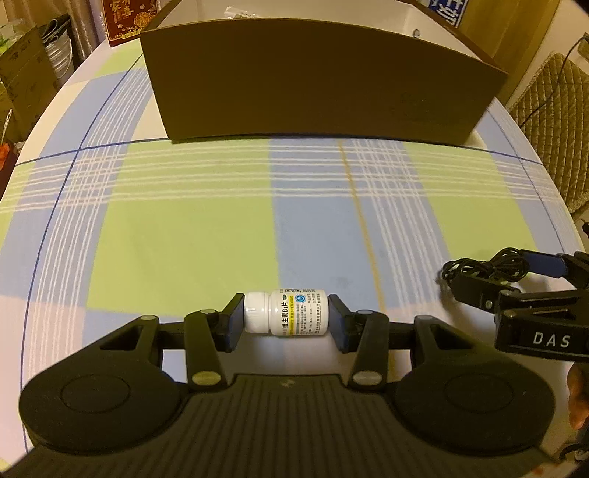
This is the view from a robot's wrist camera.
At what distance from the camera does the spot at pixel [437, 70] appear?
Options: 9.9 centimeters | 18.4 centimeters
18.4 centimeters
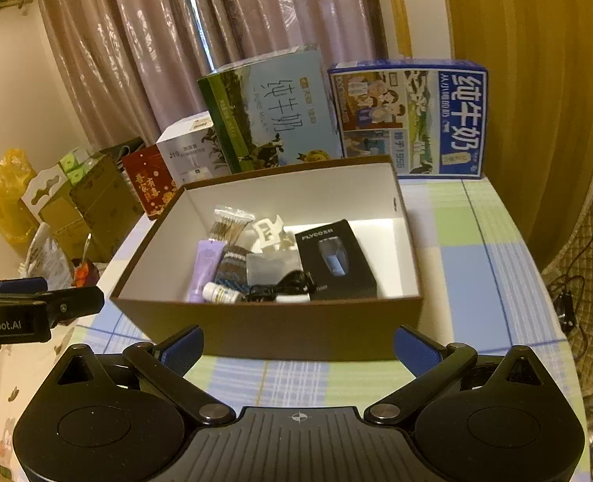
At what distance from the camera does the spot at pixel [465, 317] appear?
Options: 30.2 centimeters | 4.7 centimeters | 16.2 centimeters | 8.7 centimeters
30.2 centimeters
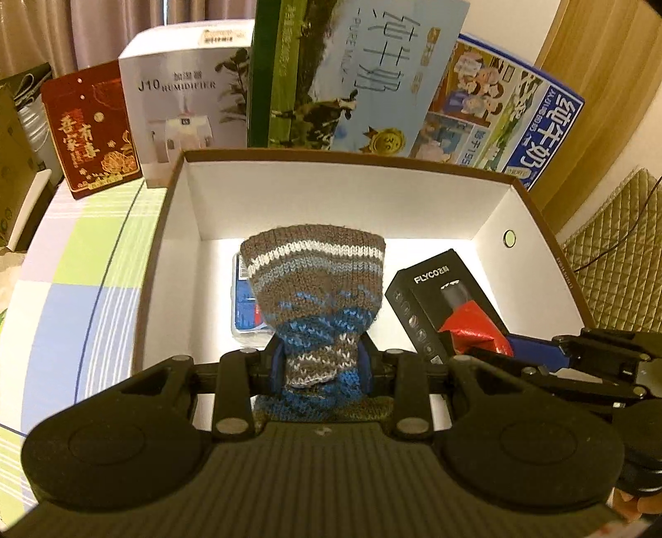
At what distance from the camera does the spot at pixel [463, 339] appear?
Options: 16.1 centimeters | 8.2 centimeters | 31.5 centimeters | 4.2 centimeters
16.1 centimeters
